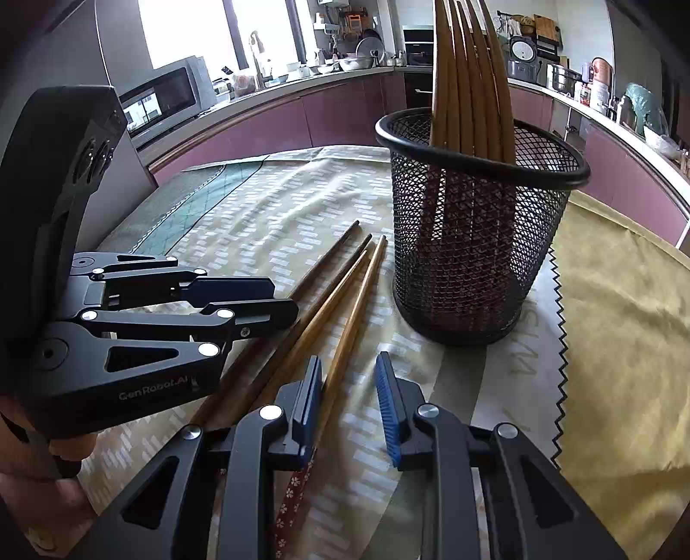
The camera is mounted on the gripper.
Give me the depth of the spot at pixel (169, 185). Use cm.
38.5 centimetres
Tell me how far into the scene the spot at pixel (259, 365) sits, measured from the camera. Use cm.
13.8 centimetres
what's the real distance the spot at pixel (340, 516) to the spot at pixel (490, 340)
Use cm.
11.3 centimetres
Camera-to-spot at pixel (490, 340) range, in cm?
12.4 centimetres
